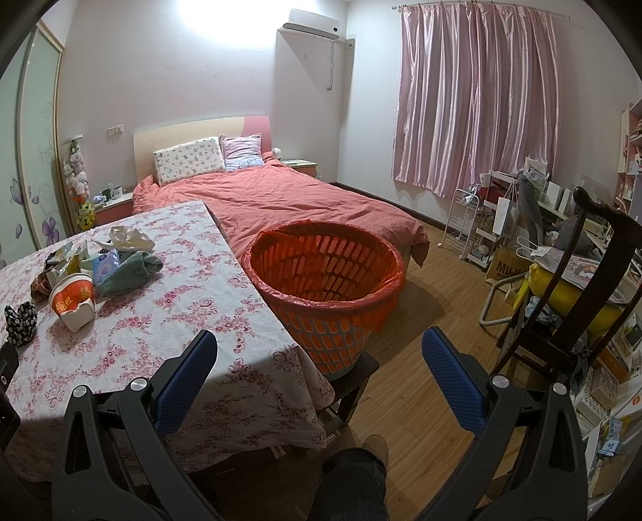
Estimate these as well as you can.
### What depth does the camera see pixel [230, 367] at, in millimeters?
210

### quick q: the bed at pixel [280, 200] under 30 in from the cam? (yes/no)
no

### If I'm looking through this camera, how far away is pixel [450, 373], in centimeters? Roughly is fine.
8

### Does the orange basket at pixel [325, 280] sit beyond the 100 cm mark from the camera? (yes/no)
no

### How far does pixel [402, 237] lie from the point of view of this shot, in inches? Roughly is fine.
48

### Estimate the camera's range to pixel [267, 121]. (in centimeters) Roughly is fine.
239

